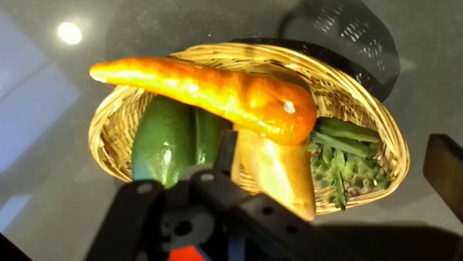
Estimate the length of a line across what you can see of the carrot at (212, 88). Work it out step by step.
Physical span ≈ 12.1 cm
Edges: (126, 58), (314, 123)
Span in the image = sqrt((314 - 126)^2 + (123 - 58)^2) = 199 px
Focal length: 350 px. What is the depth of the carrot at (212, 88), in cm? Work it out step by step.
Distance from the camera = focal length * physical span / span in the image = 350 * 12.1 / 199 = 21.3 cm
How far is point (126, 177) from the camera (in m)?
0.30
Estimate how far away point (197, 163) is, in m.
0.26
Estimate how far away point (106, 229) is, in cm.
8.9
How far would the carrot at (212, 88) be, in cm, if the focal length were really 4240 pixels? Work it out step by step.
Distance from the camera = focal length * physical span / span in the image = 4240 * 12.1 / 199 = 257.8 cm
